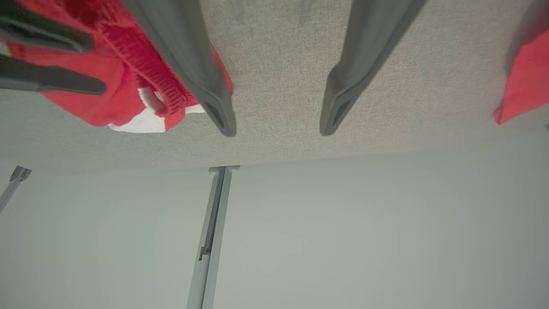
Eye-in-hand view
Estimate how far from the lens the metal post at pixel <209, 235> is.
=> Around 63.6 cm
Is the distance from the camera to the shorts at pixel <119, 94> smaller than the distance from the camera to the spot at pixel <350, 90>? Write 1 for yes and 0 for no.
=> 0
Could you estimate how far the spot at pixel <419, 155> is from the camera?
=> Around 60.4 cm
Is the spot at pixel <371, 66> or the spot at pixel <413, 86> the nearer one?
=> The spot at pixel <371, 66>
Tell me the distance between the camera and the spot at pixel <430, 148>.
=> Around 34.4 cm
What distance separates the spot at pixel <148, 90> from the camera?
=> Around 15.3 cm
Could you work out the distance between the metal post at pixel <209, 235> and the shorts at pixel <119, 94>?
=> Around 55.3 cm
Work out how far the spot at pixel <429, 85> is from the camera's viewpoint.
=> Around 21.7 cm
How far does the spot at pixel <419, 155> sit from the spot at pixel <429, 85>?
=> Around 47.4 cm
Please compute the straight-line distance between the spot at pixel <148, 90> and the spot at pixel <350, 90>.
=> Around 14.3 cm
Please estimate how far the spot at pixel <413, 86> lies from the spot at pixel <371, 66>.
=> Around 19.3 cm
